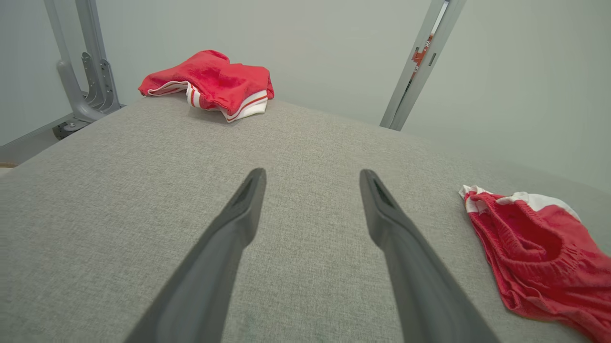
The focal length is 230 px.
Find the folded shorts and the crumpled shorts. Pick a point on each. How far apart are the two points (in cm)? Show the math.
Folded shorts: pixel (534, 238), depth ≈ 21.1 cm
Crumpled shorts: pixel (209, 83), depth ≈ 39.3 cm
Offset in the image plane ≈ 43.2 cm
Depth offset = 39.3 - 21.1 = 18.2 cm
Straight-line distance = √(offset in the image plane² + depth offset²) = √(43.2² + 18.2²) = 46.9 cm
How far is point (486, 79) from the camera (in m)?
0.658
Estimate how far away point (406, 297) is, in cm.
6.0
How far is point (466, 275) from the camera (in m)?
0.214
